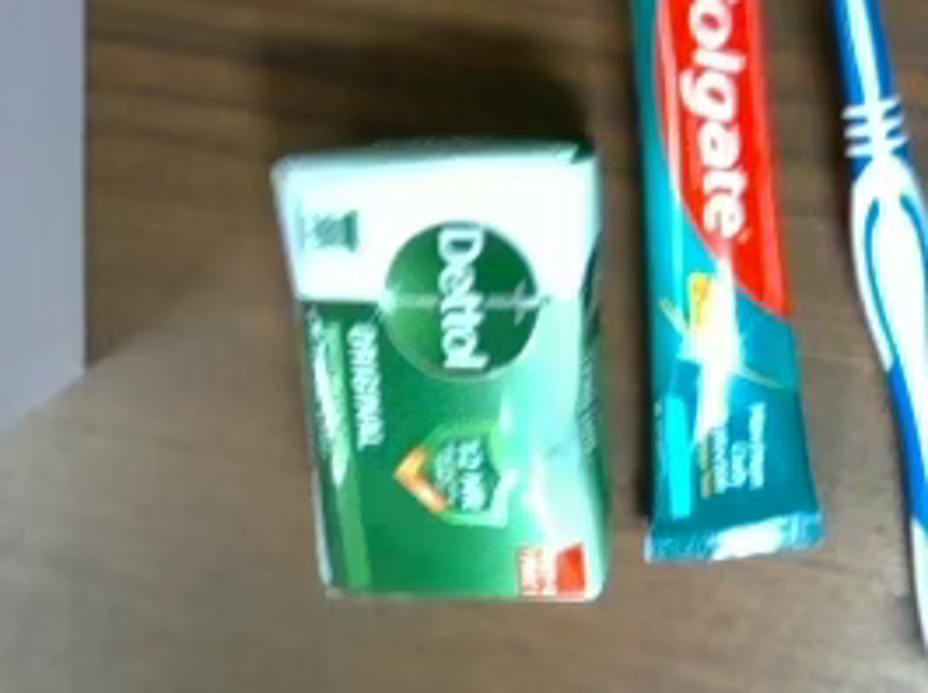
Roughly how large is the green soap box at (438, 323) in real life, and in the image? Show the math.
Actual size ≈ 8.5 cm
Edge pixels: (435, 143), (444, 595)
Apparent size = √((444 − 435)² + (595 − 143)²) = 452 px
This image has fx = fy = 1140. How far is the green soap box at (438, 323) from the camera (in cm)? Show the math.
Distance = focal length × actual size ÷ apparent size = 1140 × 8.5 ÷ 452 = 21.4 cm
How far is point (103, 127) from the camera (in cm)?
23.5
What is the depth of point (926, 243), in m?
0.19
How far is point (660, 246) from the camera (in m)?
0.20
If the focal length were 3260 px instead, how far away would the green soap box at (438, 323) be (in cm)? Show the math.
Distance = focal length × actual size ÷ apparent size = 3260 × 8.5 ÷ 452 = 61.3 cm
